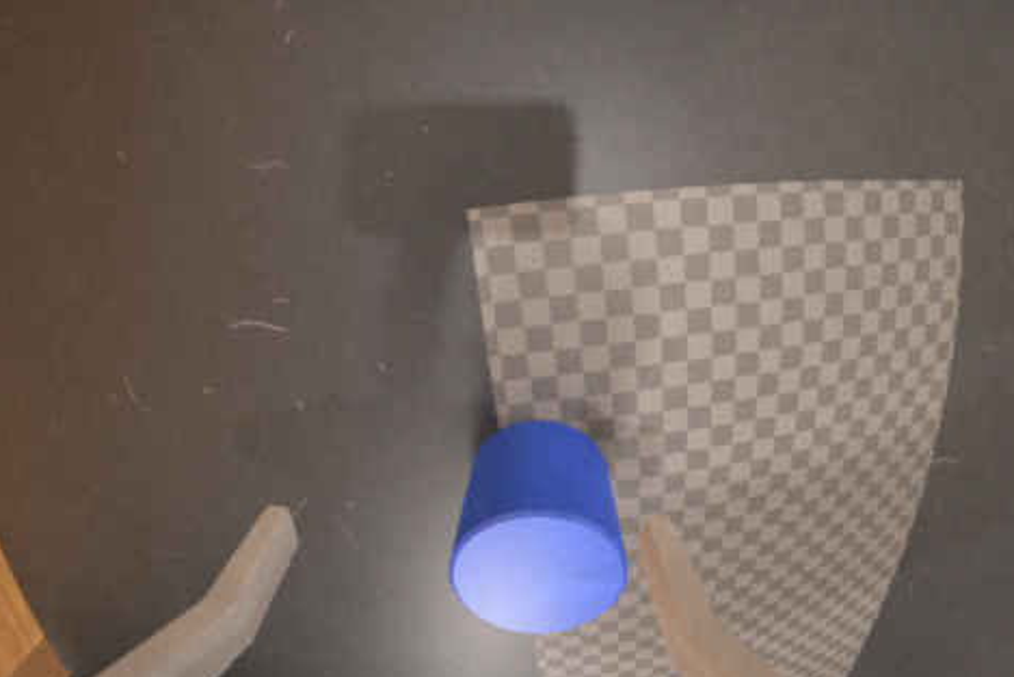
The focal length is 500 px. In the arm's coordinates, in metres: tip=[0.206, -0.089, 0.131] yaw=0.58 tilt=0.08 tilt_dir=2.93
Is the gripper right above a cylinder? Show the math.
Cylinder: at (539, 531)
Where the gripper would land: (493, 393)
Offset right in the image ≈ 0.017 m
Offset up in the image ≈ -0.016 m
Image right, in the arm's axes = (cos(yaw), sin(yaw)) = (cos(0.58), sin(0.58)) = (0.836, 0.548)
Image up, in the arm's axes = (-sin(yaw), cos(yaw)) = (-0.548, 0.836)
Move = offset right · image right + offset up · image up = 0.017 · (0.836, 0.548) + (-0.016) · (-0.548, 0.836) = (0.023, -0.004) m
Goal = tip + move = (0.206, -0.089) + (0.023, -0.004) = (0.229, -0.093) m
Distance to move = √(0.023² + (-0.004)²) = 0.023 m
Lined up (within 0.02 m)? 0.023 ≥ 0.02, so no
